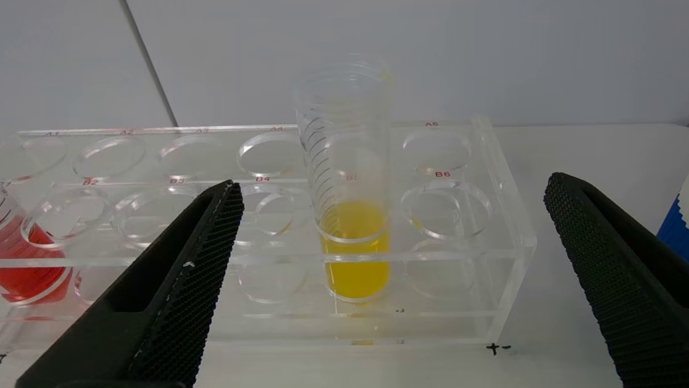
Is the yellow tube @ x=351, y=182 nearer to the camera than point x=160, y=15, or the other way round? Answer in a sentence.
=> From the camera's viewpoint, the closer of point x=160, y=15 and the yellow tube @ x=351, y=182 is the yellow tube @ x=351, y=182.
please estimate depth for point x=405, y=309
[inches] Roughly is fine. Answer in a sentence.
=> Point x=405, y=309 appears at a camera distance of 7 inches.
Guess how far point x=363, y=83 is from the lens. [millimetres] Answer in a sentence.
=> Along the camera's viewing axis, point x=363, y=83 is 275 millimetres out.
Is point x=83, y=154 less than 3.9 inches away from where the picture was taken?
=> No.
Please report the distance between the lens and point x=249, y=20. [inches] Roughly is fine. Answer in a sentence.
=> Seen from the camera, point x=249, y=20 lies at a depth of 10 inches.
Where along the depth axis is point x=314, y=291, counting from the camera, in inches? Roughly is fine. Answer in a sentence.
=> The camera is separated from point x=314, y=291 by 8 inches.
